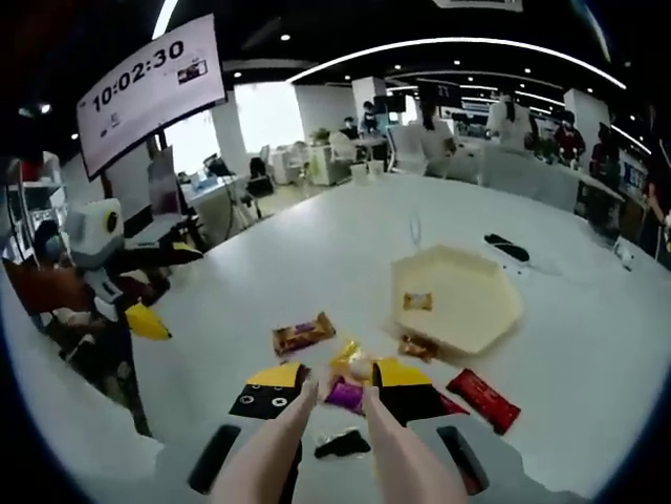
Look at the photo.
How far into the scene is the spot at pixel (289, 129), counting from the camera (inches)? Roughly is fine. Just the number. 189
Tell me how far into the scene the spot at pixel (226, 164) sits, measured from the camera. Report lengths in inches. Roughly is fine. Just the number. 160
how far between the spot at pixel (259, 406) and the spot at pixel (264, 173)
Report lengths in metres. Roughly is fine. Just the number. 2.50
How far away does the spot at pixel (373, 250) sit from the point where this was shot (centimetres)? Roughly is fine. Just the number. 46
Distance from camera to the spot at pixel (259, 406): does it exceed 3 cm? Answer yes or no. Yes
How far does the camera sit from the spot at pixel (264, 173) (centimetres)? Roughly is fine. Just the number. 221
